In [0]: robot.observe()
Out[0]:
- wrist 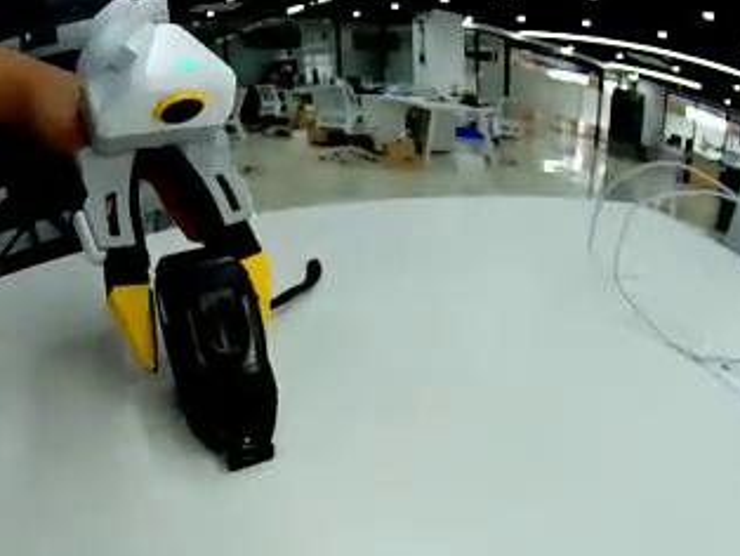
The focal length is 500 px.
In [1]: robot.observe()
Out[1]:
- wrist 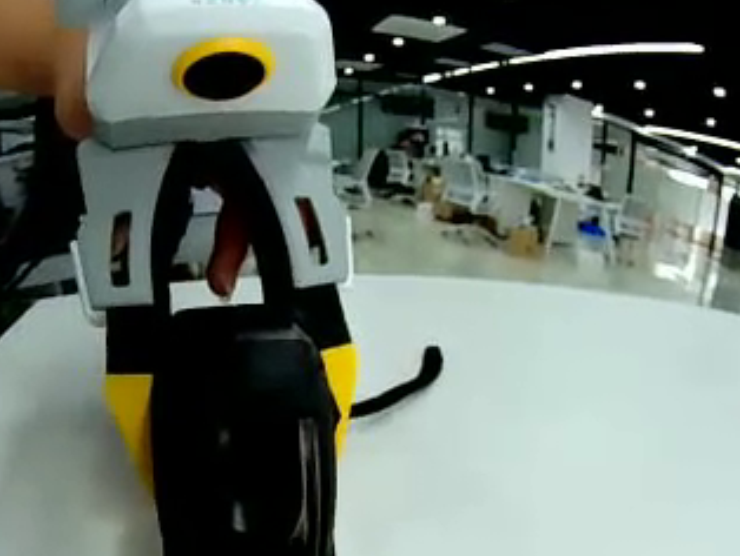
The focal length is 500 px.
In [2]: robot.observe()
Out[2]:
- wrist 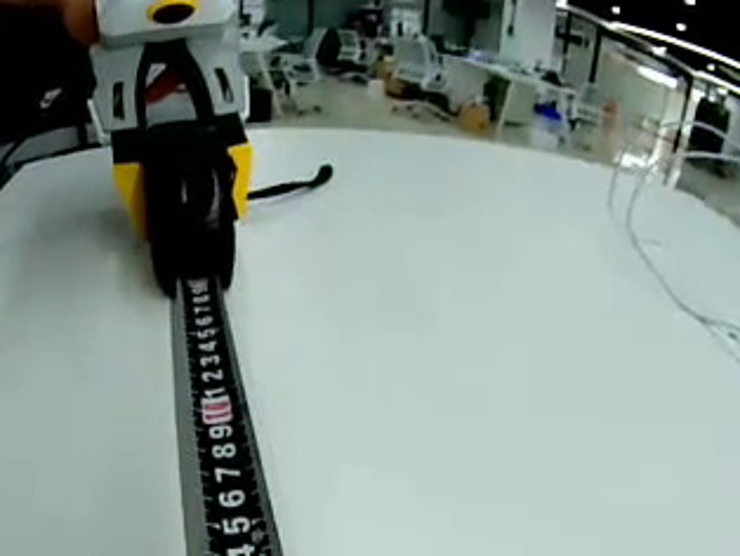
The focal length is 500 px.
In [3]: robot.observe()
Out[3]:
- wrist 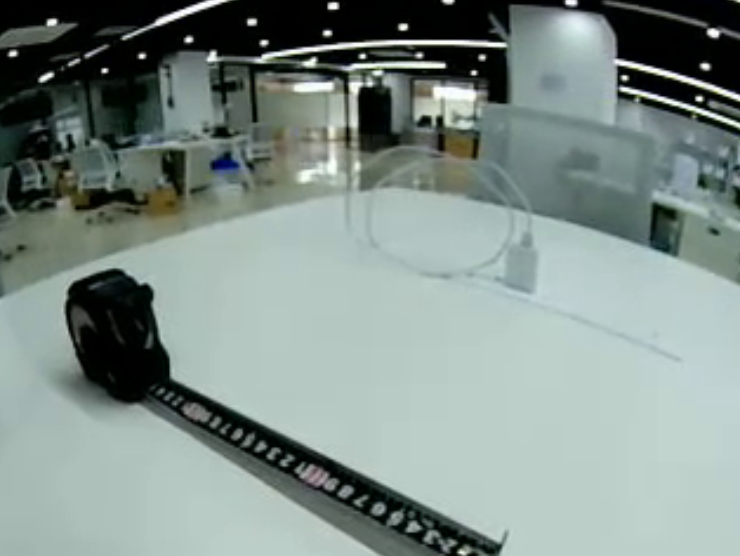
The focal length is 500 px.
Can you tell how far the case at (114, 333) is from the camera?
0.30 m
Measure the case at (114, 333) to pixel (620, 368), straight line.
0.40 m
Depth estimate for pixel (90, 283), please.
0.30 m
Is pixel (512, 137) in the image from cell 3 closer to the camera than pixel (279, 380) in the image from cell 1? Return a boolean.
false
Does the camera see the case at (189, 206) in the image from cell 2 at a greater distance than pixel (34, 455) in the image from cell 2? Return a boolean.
true
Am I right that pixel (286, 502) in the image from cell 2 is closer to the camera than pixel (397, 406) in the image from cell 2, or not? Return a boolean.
true
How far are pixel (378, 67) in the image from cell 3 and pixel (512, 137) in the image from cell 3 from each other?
5.29 m
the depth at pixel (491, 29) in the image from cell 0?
5.14 m
